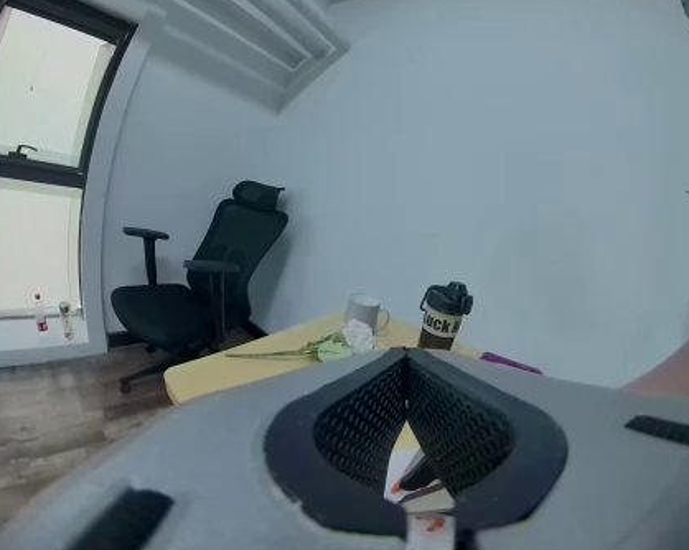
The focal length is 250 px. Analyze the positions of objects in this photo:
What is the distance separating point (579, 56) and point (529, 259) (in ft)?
3.110

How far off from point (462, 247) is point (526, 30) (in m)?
1.107

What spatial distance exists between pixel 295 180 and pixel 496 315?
4.406 ft

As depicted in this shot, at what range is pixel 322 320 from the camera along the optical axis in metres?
0.698

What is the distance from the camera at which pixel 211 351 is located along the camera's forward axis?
124.5 cm

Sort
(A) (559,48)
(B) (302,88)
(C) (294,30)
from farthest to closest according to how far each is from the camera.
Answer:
1. (B) (302,88)
2. (C) (294,30)
3. (A) (559,48)

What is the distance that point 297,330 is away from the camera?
2.071ft

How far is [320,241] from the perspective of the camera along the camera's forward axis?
1417 millimetres

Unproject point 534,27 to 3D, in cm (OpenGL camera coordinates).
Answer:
(80.9, 112.1, -55.9)

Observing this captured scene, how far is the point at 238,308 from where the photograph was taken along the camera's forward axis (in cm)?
132.7

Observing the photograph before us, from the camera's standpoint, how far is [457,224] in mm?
950

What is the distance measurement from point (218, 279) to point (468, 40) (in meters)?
1.589

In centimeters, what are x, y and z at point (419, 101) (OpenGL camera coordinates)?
(32.8, 83.1, -96.9)

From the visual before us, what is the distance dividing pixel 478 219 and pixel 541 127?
1.567 ft

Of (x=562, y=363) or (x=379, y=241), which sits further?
(x=379, y=241)

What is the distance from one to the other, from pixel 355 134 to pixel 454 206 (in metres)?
0.684

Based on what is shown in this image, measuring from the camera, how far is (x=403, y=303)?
1.151 meters

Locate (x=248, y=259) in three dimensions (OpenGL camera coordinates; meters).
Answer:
(-0.525, 0.074, -1.372)

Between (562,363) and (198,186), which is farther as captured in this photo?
(198,186)

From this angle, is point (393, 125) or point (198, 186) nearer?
point (393, 125)

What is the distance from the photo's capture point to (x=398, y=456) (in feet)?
1.068

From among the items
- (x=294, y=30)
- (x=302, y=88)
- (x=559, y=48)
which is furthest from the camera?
(x=302, y=88)

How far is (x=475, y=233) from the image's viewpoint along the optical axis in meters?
0.908
